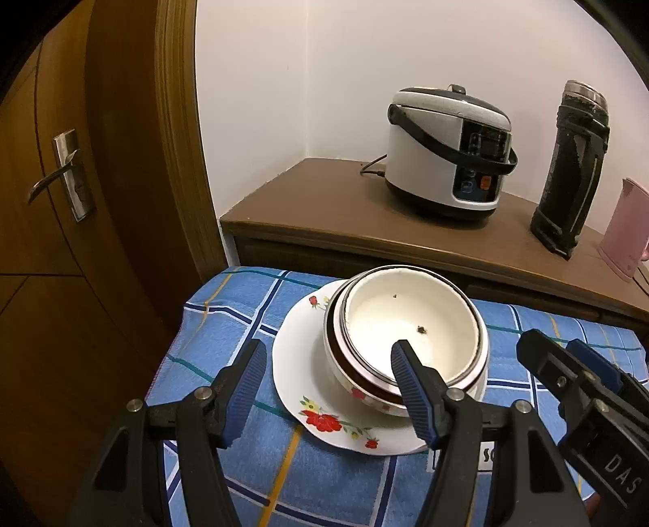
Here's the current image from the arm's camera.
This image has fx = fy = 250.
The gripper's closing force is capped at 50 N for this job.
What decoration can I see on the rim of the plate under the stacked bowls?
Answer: It has red flowers with green leaves and small yellow blossoms.
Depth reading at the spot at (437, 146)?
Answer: 27.0 centimeters
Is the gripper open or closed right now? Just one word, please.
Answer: Open
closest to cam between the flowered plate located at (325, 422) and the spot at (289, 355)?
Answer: the flowered plate located at (325, 422)
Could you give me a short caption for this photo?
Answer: A robot gripper reaches toward a stack of bowls on a plate, with a rice cooker on the counter behind.
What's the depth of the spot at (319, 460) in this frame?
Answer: 15.9 centimeters
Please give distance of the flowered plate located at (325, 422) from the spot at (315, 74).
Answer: 70.9 centimeters
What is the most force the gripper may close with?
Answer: The closing force is capped at 50 N.
